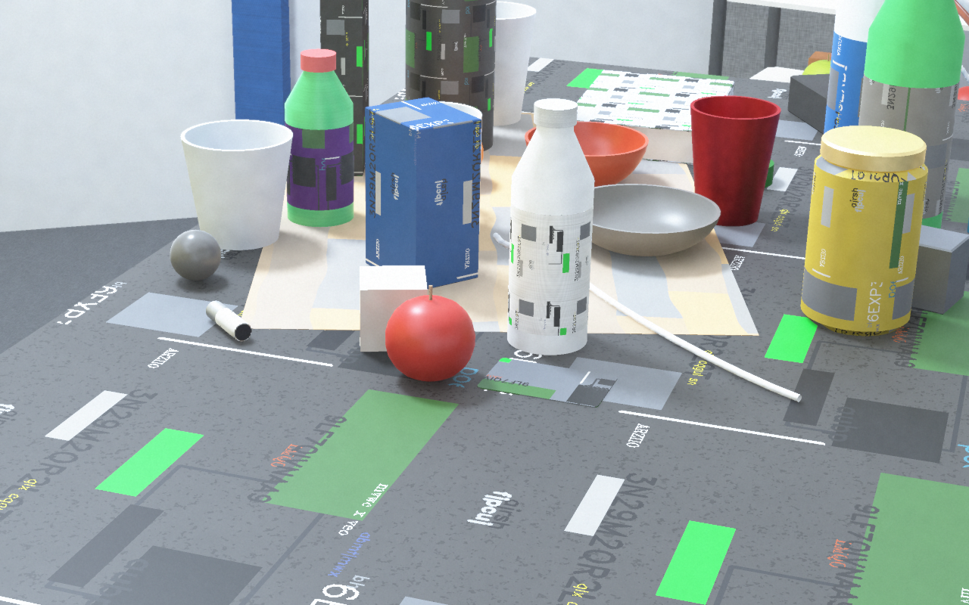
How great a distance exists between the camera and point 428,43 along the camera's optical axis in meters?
1.630

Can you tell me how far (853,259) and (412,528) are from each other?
43.3 centimetres

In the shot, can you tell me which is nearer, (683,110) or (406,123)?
(406,123)

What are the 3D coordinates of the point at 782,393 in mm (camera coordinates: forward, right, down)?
(1161, 203, 62)

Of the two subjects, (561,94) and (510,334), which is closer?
(510,334)

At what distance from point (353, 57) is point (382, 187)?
26.0 cm

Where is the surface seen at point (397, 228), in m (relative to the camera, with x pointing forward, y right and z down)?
(1.330, -0.068, -0.058)

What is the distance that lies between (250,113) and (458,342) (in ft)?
9.666

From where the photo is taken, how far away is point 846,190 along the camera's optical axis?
122.5 cm

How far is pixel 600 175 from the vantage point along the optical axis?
5.065 feet

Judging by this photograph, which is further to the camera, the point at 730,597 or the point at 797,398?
the point at 797,398

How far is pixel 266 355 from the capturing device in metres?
1.210

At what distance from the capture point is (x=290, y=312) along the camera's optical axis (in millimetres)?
1283

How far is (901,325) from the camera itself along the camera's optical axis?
1269mm

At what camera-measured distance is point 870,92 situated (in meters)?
1.379

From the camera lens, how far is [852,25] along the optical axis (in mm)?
1481

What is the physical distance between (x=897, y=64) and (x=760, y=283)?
0.204 meters
